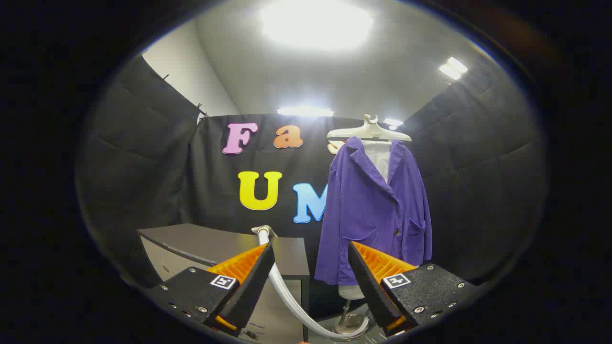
Give me the depth of the point at (397,158). No need to be exact.

~0.50 metres

Give me the depth of the point at (265,143). No need to be exact.

~1.08 metres

Give me the depth of the point at (285,85). No need to be exact.

~1.87 metres

